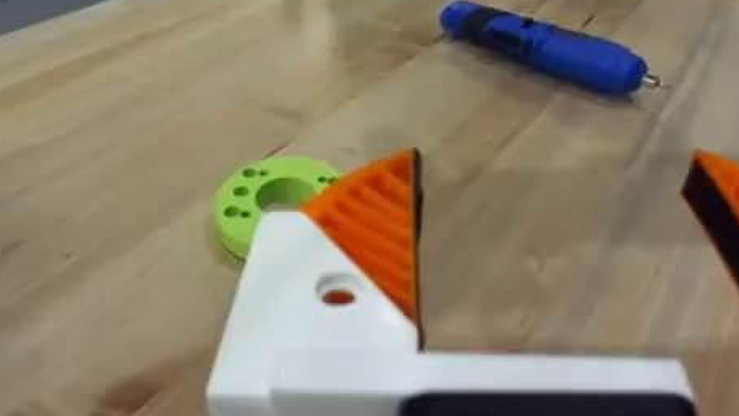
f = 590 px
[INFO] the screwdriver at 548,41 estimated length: 22.3 cm
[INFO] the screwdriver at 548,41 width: 4.7 cm
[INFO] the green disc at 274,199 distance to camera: 40.2 cm
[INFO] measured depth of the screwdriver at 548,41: 55.0 cm
